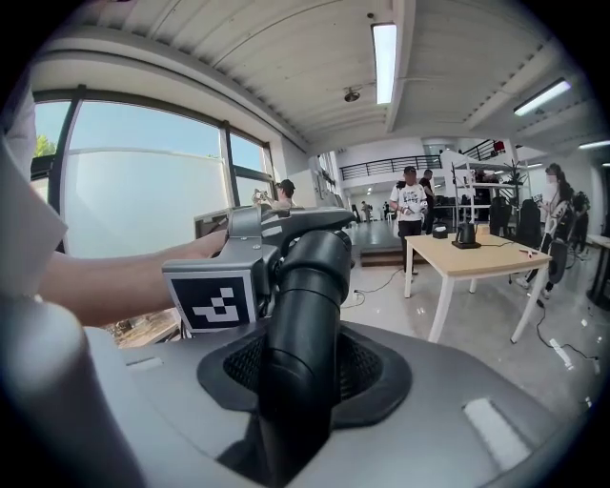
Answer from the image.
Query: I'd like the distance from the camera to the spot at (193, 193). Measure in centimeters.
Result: 118.0
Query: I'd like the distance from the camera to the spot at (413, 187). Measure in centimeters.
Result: 167.1
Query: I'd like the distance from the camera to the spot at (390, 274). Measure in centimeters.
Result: 209.9
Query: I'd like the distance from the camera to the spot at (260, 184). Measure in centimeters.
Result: 206.9
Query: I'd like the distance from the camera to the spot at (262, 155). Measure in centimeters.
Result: 219.3
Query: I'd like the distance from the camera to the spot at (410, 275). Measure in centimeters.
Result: 140.2
